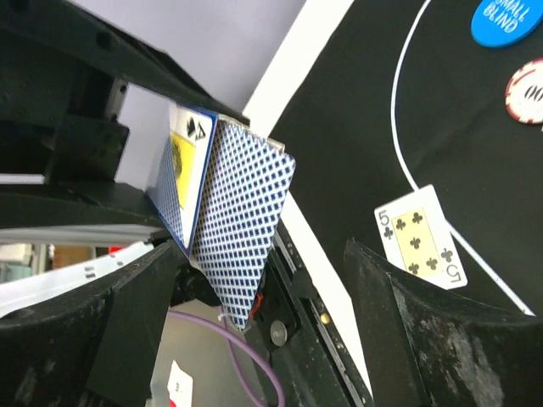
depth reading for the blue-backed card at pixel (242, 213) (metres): 0.122
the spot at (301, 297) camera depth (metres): 0.402
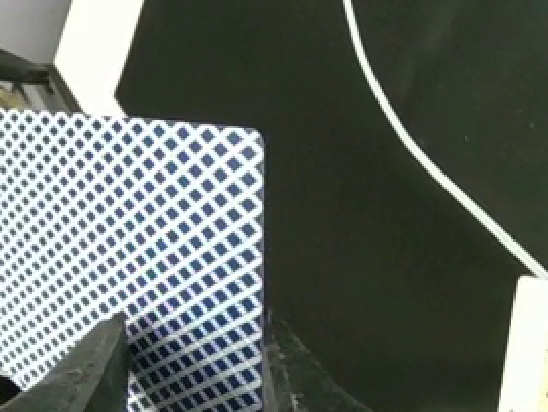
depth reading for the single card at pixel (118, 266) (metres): 0.159
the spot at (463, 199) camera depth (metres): 0.315
